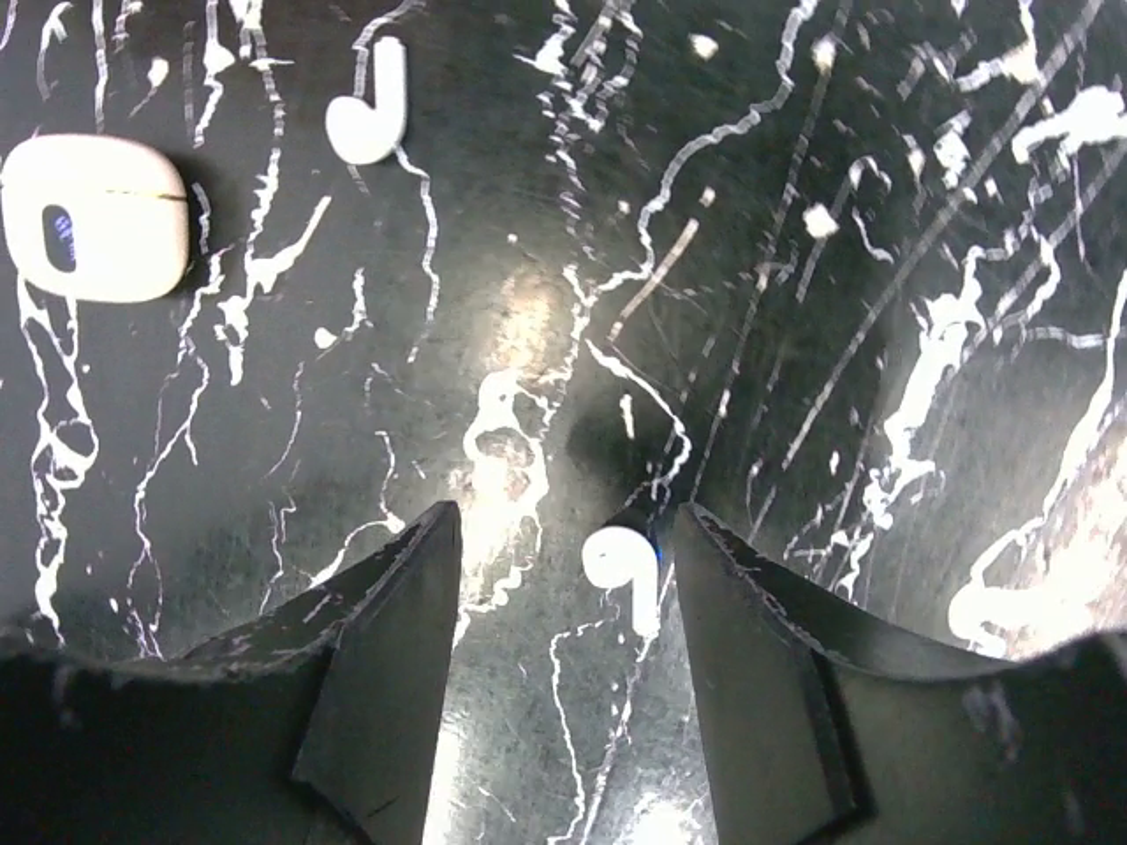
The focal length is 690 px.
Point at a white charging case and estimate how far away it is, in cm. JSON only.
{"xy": [95, 203], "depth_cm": 18.4}
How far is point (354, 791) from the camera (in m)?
0.080
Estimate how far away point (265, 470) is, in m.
0.213
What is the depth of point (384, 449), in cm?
20.0
